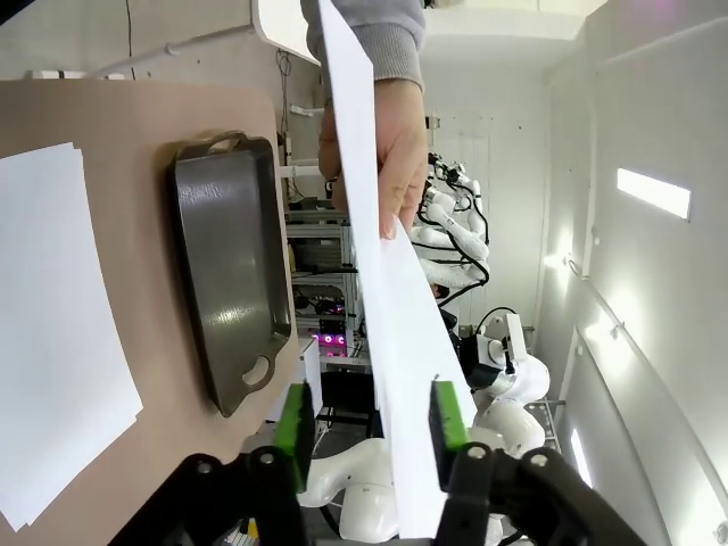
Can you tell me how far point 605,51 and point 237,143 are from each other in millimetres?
3581

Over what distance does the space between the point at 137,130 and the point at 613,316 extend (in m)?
3.527

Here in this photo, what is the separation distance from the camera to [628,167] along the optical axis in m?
2.695

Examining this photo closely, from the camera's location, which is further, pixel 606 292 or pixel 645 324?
pixel 606 292

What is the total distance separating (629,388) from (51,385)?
10.940 feet

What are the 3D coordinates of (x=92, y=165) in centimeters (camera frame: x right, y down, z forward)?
(-26.8, -11.0, 33.7)

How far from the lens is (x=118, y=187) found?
1.245 ft

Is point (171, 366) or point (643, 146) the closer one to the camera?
point (171, 366)

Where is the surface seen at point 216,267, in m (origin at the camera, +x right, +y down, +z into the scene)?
(-0.214, -0.013, 0.581)

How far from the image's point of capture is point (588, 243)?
11.701ft

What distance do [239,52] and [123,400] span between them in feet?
7.782

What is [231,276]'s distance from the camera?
2.041ft

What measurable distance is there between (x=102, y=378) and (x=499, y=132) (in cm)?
503.3

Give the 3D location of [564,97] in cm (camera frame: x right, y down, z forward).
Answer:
(227.1, -200.8, 392.2)

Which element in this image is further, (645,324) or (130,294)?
(645,324)

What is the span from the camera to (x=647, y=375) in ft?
7.614

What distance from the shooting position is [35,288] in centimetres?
27.7

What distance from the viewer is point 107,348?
14.52 inches

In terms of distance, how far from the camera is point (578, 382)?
12.209ft

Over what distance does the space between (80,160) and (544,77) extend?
205.83 inches

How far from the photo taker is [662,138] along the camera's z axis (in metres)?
2.127

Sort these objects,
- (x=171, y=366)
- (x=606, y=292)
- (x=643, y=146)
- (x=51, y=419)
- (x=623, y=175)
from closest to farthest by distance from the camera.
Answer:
(x=51, y=419)
(x=171, y=366)
(x=643, y=146)
(x=623, y=175)
(x=606, y=292)

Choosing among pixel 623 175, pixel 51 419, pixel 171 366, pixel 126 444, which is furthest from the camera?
pixel 623 175
